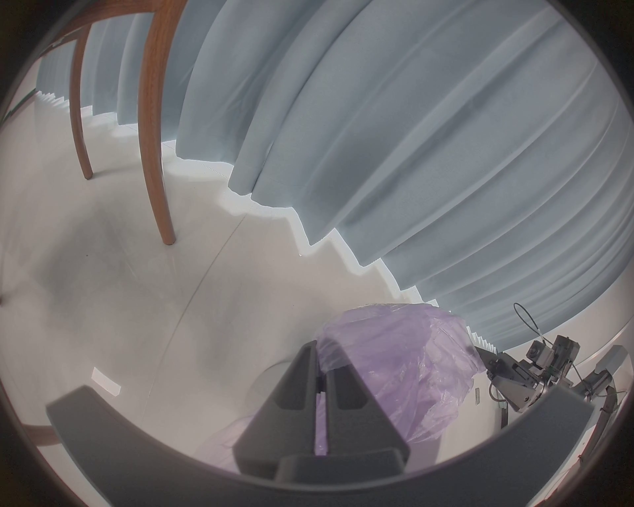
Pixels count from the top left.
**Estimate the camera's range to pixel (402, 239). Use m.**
Depth: 0.443 m.

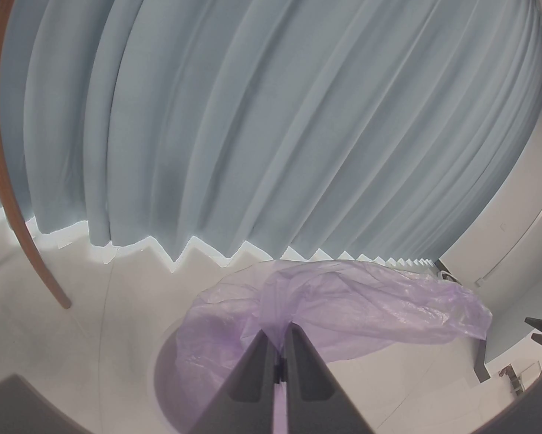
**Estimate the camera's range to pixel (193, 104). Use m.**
Depth: 0.368 m.

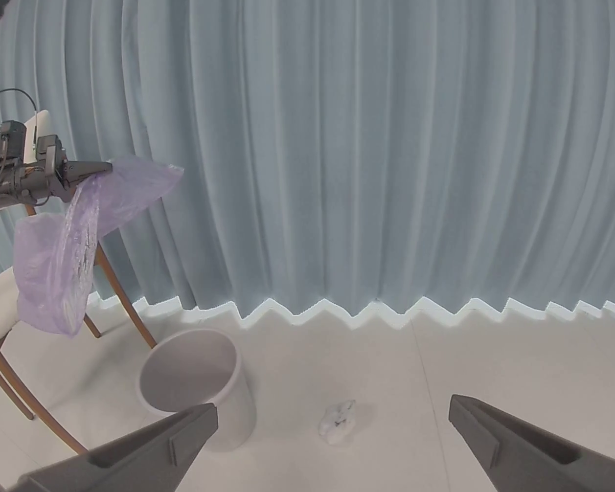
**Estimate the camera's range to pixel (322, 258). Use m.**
Depth: 0.883 m.

